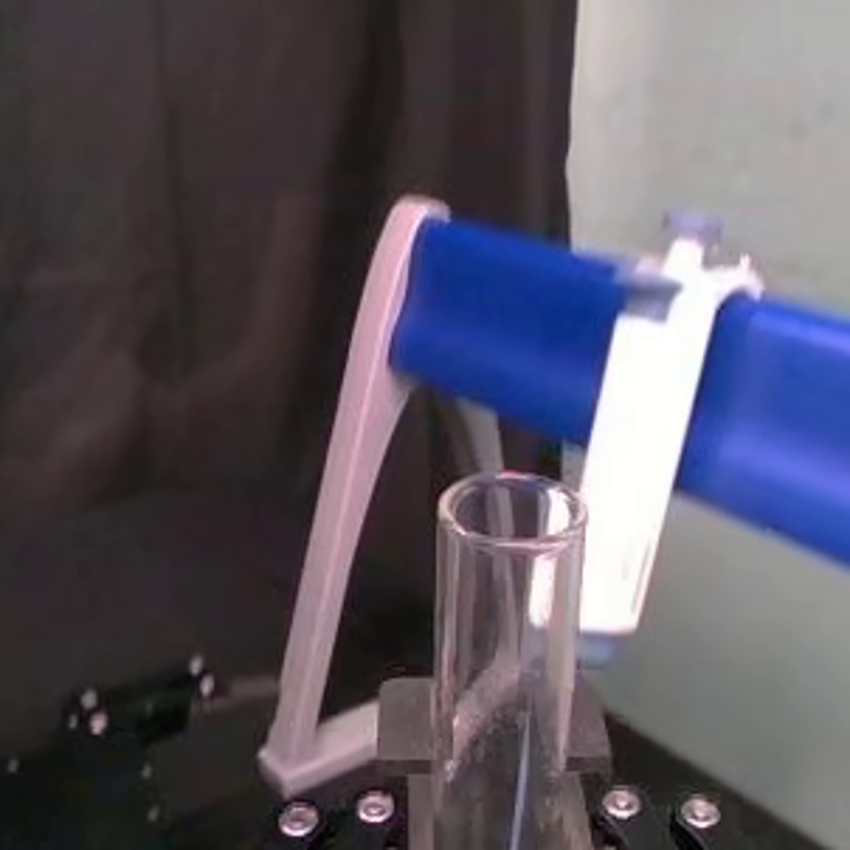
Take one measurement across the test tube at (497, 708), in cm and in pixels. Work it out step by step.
Physical span ~ 1.6 cm
Edge pixels: (435, 707), (570, 711)
Apparent span = sqrt((570 - 435)**2 + (711 - 707)**2) = 135 px
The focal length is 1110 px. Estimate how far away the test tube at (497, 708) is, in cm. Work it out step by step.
Distance = focal length * physical span / apparent span = 1110 * 1.6 / 135 = 13.2 cm
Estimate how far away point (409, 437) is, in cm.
95.1
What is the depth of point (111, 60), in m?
0.732
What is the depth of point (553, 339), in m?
0.421
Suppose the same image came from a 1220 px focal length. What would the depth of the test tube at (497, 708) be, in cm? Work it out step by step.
Distance = focal length * physical span / apparent span = 1220 * 1.6 / 135 = 14.5 cm
